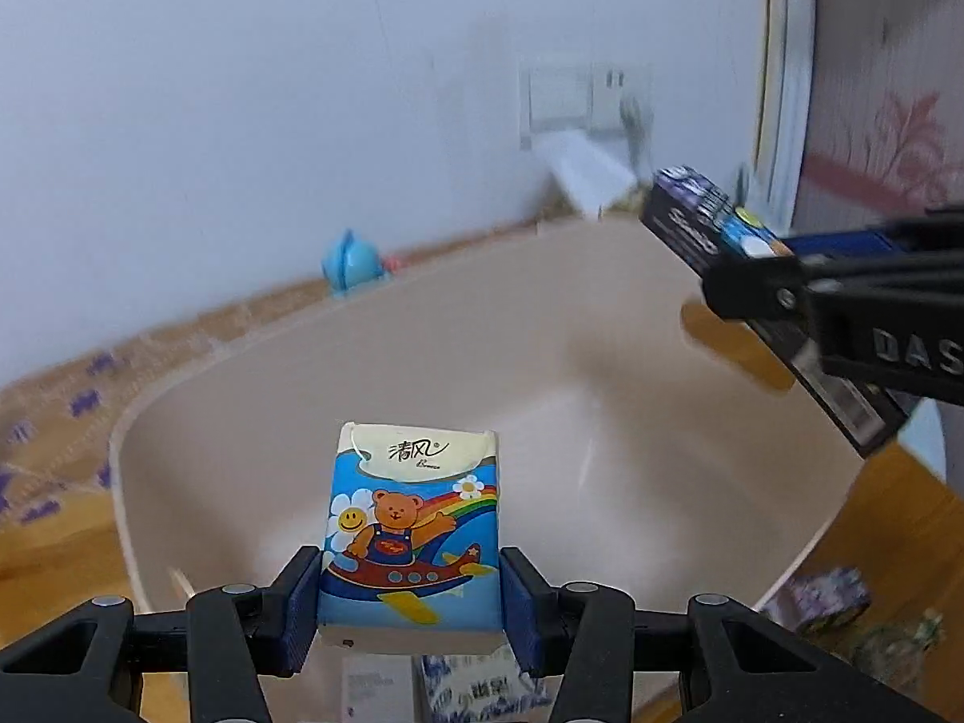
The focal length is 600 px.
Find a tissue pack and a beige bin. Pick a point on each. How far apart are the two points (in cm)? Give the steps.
Tissue pack: at (410, 538), depth ≈ 13.9 cm
Beige bin: at (654, 474), depth ≈ 31.7 cm
Difference in the image plane ≈ 13.8 cm
Depth difference = 31.7 - 13.9 = 17.8 cm
Distance = √(difference in the image plane² + depth difference²) = √(13.8² + 17.8²) = 22.5 cm
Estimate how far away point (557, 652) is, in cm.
9.8
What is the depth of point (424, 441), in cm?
15.8
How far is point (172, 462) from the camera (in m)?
0.235
